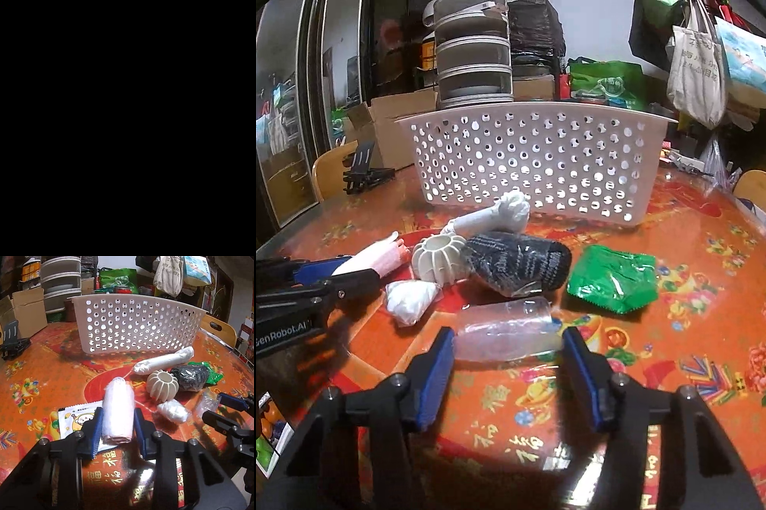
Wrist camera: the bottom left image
Estimate how far from the lens the long white roll at (164, 363) is.
=> 16.9 centimetres, roughly.
Along the optical axis, what's the offset from the cartoon-printed sachet at (74, 422) to pixel (110, 323)?
=> by 6.8 centimetres
Depth to pixel (39, 333), please.
=> Looks like 36.5 centimetres.
Does the white perforated basket at (137, 324) lie beyond 10 centimetres of the camera? Return a boolean.
=> True
Pixel (73, 330): how much farther than pixel (187, 437)?
=> Depth difference is 24.4 centimetres.
